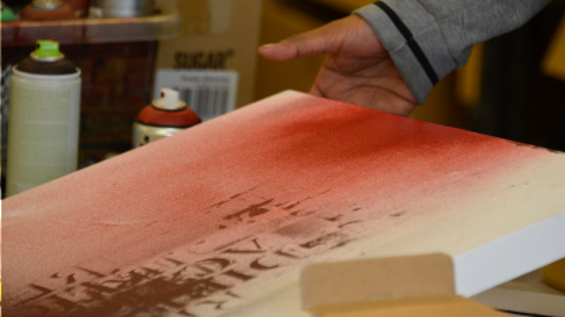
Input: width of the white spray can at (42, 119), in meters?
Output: ~0.07 m
